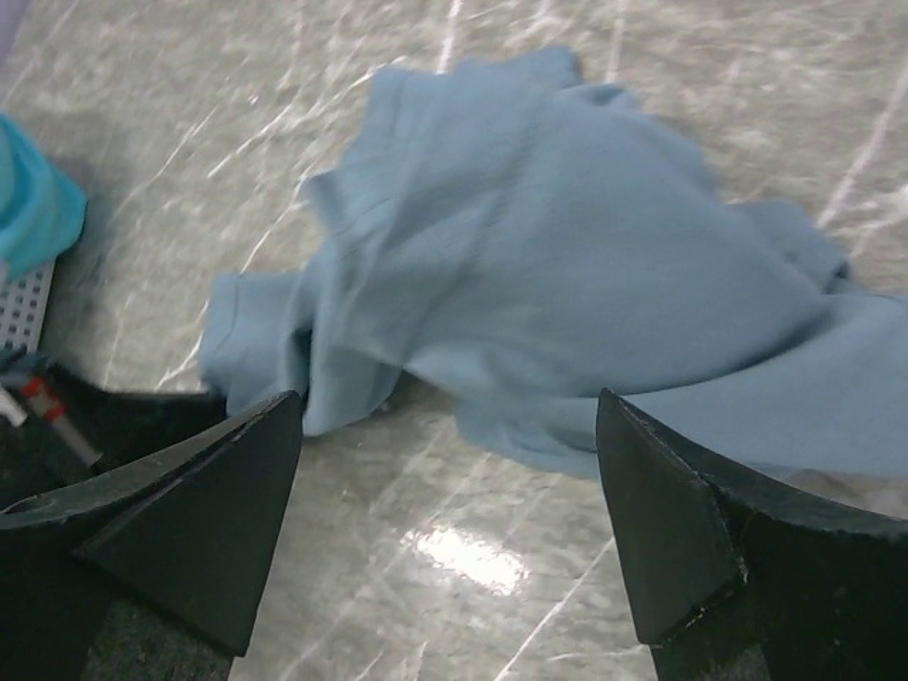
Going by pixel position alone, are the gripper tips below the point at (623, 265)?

Yes

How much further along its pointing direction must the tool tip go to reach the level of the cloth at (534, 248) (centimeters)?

2.4 centimetres

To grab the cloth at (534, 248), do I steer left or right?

Right

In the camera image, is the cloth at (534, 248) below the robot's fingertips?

No

